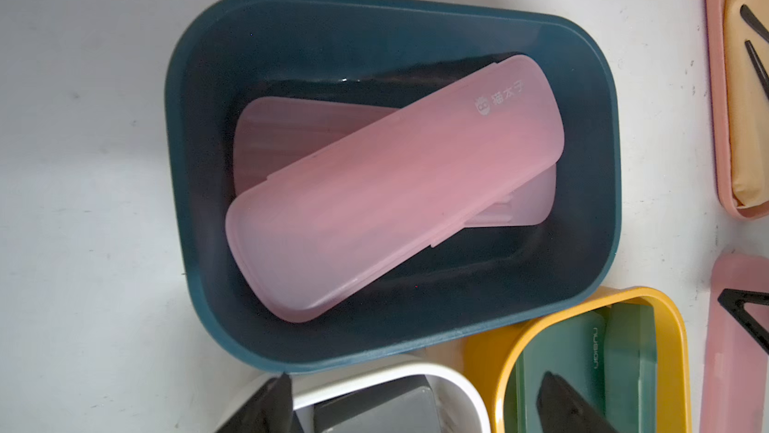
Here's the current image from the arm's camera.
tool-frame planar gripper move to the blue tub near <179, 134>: Left: 9.8 cm, up: 5.7 cm.
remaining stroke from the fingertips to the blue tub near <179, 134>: 6.6 cm.
